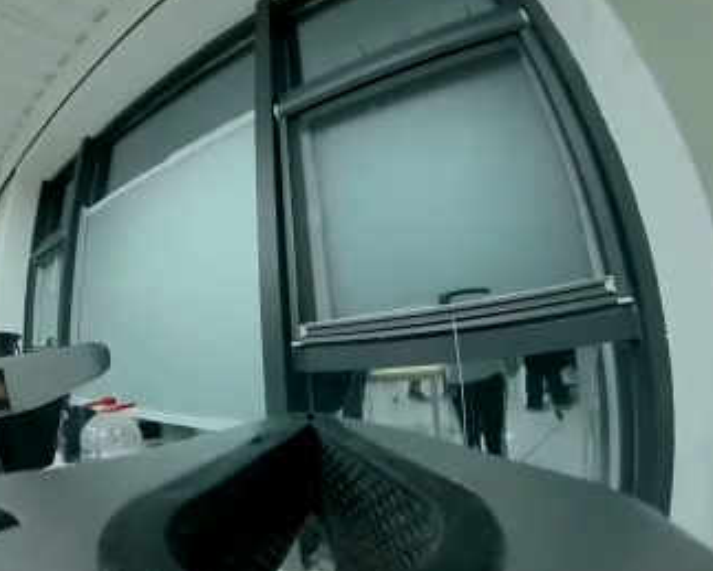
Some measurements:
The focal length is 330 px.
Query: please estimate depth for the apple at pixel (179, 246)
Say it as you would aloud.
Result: No apple in view
Query: Give the pixel coordinates of a screen.
Result: (449, 206)
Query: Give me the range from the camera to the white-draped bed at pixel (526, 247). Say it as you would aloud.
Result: Not in the image
Query: Say the depth of the spot at pixel (453, 210). Say it as you would aloud.
Result: Thirty-four inches
Query: Now find how far the spot at pixel (204, 329) is from the spot at pixel (219, 395). Say it as you would aloud.
Result: Ten inches
